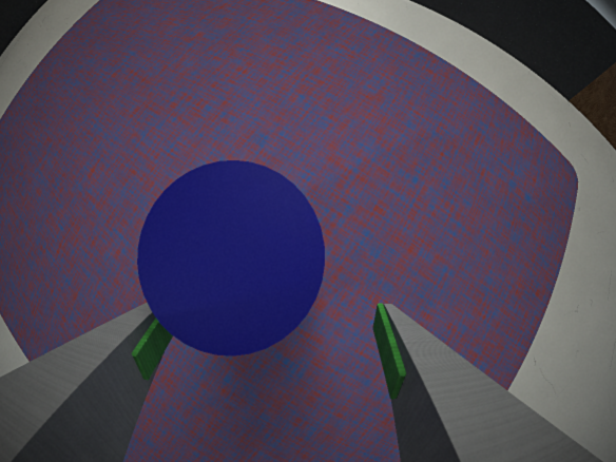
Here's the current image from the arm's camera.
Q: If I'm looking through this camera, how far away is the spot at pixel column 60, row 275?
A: From where the picture was taken, the spot at pixel column 60, row 275 is about 12.0 centimetres away.
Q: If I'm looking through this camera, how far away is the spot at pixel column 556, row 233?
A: From where the picture was taken, the spot at pixel column 556, row 233 is about 12.7 centimetres away.
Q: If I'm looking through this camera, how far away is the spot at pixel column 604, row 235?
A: From where the picture was taken, the spot at pixel column 604, row 235 is about 12.8 centimetres away.
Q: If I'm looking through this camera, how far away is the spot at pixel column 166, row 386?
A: From where the picture was taken, the spot at pixel column 166, row 386 is about 11.2 centimetres away.
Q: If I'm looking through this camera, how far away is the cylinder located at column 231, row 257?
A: From where the picture was taken, the cylinder located at column 231, row 257 is about 6.0 centimetres away.
